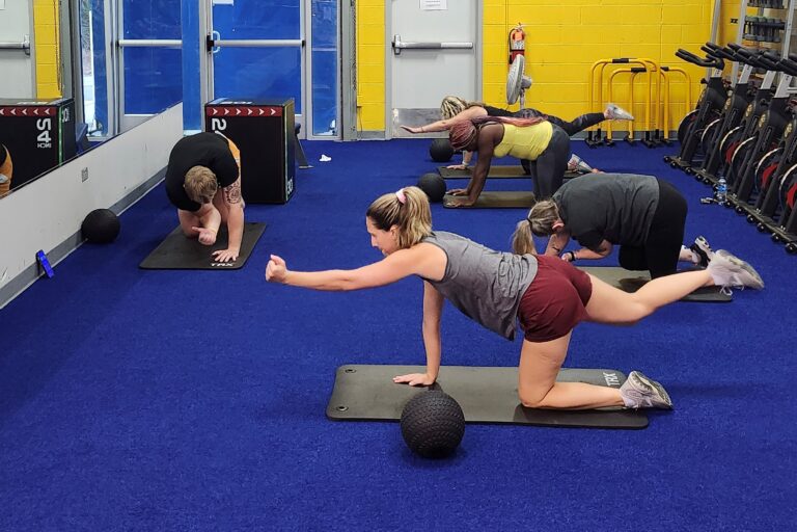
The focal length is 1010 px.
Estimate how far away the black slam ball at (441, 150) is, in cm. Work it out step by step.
Edge pixels: (428, 152), (455, 152)
Physical size ≈ 25.8 cm
Size in pixels = 455 - 428 = 27 px
Distance = focal length × physical size / size in pixels = 1010 × 25.8 / 27 = 965.1 cm
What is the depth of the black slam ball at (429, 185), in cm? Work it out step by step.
Edge pixels: (431, 172), (431, 202)
Physical size ≈ 24.5 cm
Size in pixels = 202 - 172 = 30 px
Distance = focal length × physical size / size in pixels = 1010 × 24.5 / 30 = 824.8 cm
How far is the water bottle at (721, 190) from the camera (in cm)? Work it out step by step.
Edge pixels: (722, 176), (720, 205)
Physical size ≈ 22.5 cm
Size in pixels = √((722 - 720)² + (205 - 176)²) = 29 px
Distance = focal length × physical size / size in pixels = 1010 × 22.5 / 29 = 783.6 cm
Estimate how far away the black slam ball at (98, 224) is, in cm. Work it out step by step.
Edge pixels: (80, 226), (120, 226)
Physical size ≈ 27.3 cm
Size in pixels = 120 - 80 = 40 px
Distance = focal length × physical size / size in pixels = 1010 × 27.3 / 40 = 689.3 cm
